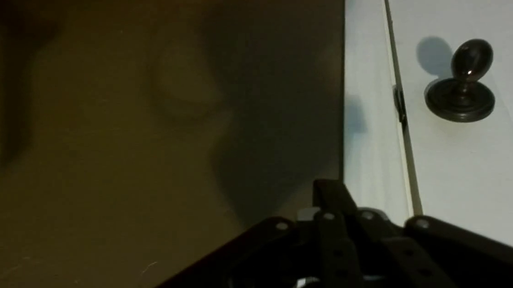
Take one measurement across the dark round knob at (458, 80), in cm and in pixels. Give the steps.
Actual span: about 7.4 cm
Edges: (457, 48), (460, 122)
Span in pixels = sqrt((460 - 457)^2 + (122 - 48)^2) = 74 px
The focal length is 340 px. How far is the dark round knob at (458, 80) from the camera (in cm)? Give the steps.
Depth = focal length * actual span / span in pixels = 340 * 7.4 / 74 = 34.0 cm
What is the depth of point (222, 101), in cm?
44.4
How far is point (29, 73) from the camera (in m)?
0.59
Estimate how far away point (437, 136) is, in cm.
34.7
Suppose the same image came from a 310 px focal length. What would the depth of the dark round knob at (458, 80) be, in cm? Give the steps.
Depth = focal length * actual span / span in pixels = 310 * 7.4 / 74 = 31.0 cm
